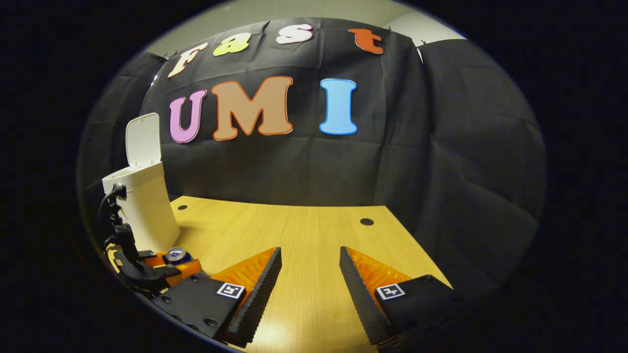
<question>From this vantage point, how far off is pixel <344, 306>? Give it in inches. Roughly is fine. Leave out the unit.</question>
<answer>9</answer>
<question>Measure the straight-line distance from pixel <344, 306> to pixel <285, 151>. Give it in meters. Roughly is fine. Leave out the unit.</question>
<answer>0.63</answer>
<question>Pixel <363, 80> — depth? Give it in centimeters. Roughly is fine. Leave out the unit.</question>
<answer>53</answer>
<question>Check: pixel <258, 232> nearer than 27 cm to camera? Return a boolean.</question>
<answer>false</answer>
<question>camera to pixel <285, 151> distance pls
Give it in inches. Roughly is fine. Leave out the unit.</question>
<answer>25</answer>
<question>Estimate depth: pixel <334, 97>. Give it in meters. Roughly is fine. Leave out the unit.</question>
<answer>0.56</answer>
